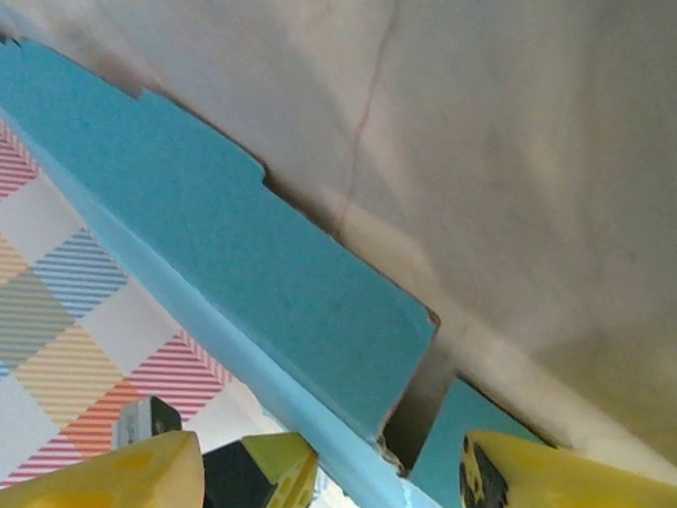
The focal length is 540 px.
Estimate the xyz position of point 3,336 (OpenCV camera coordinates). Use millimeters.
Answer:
(-383, 94, 603)

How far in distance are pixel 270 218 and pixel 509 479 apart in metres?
0.059

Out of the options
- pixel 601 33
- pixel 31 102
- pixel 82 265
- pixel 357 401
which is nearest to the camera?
pixel 601 33

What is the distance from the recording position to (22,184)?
2.131 feet

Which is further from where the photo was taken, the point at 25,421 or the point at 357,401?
the point at 25,421

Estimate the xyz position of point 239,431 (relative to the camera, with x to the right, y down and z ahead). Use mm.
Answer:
(-118, 212, 645)

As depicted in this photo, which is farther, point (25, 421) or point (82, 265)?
point (82, 265)

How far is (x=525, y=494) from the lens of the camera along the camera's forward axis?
6.9cm

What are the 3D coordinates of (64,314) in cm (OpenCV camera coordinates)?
(-32.3, 7.1, 62.6)

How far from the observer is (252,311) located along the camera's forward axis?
101 millimetres

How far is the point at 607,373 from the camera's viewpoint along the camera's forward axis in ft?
0.218

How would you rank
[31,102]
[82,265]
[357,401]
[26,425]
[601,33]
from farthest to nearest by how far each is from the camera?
[82,265] → [26,425] → [31,102] → [357,401] → [601,33]

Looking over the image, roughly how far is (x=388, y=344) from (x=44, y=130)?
104 millimetres

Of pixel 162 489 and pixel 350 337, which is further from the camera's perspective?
pixel 350 337

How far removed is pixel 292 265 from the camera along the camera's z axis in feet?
0.324

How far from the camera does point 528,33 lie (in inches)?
1.74

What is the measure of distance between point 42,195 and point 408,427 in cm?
64.6

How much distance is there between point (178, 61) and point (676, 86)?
0.084 meters

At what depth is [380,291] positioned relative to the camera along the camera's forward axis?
9.3 centimetres

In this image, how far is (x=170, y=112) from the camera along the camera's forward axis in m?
0.114

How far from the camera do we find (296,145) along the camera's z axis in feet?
0.286

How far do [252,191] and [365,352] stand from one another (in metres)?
0.037

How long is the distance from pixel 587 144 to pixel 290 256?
61 millimetres
